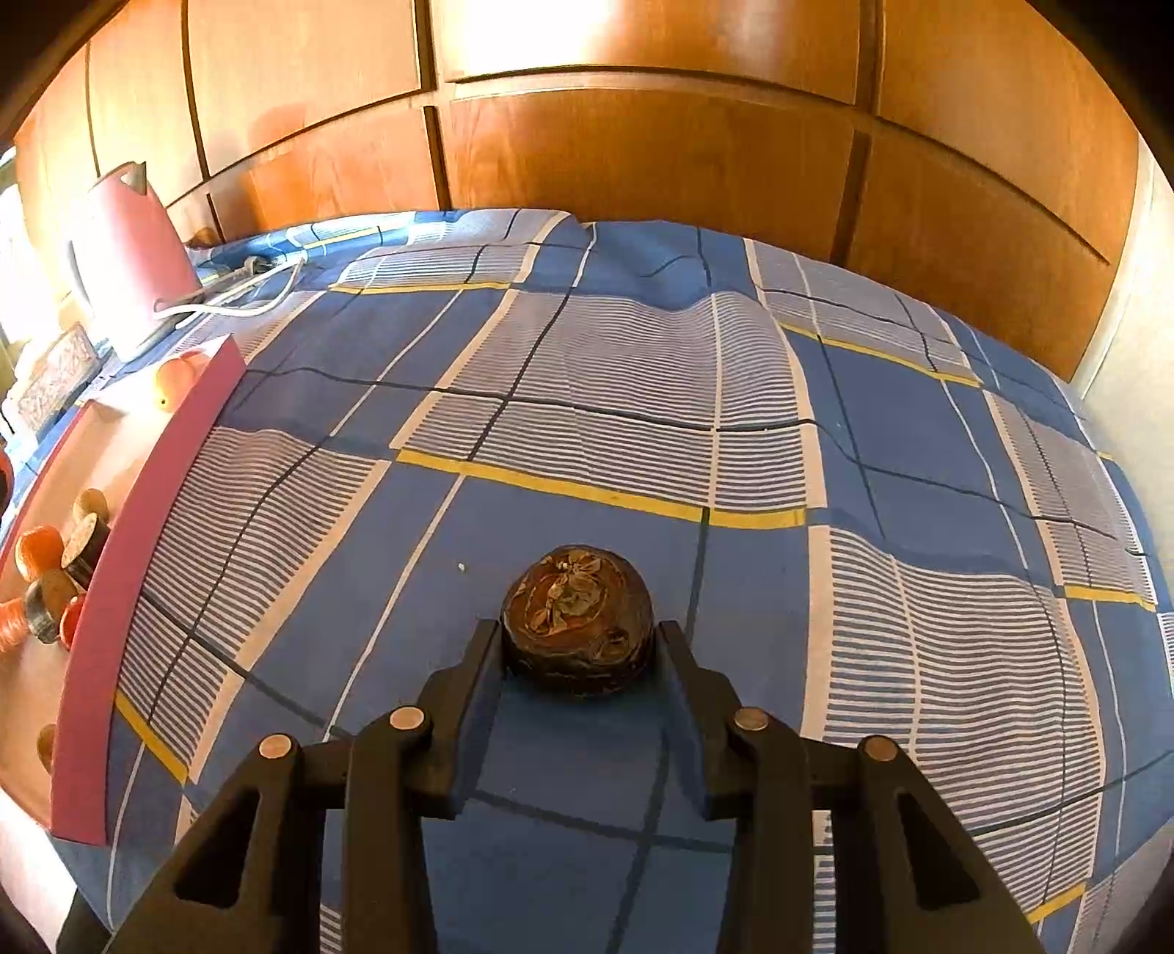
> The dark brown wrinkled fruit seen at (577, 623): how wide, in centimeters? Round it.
About 4cm.
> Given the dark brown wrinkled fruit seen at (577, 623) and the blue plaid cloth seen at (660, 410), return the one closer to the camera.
The dark brown wrinkled fruit.
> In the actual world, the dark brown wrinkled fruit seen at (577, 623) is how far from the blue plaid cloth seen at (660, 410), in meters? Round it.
About 0.12m.
